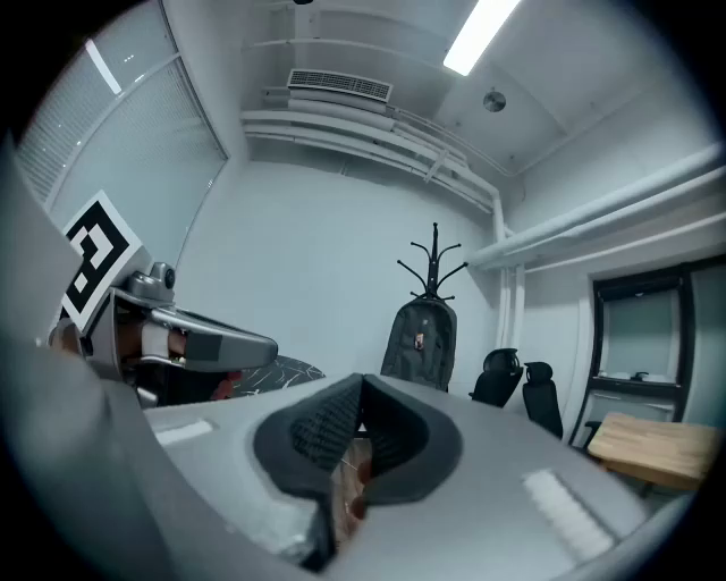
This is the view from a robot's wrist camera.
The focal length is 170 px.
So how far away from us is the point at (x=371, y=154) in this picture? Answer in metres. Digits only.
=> 1.45
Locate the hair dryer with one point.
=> Hair dryer not found.
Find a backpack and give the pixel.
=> (x=419, y=342)
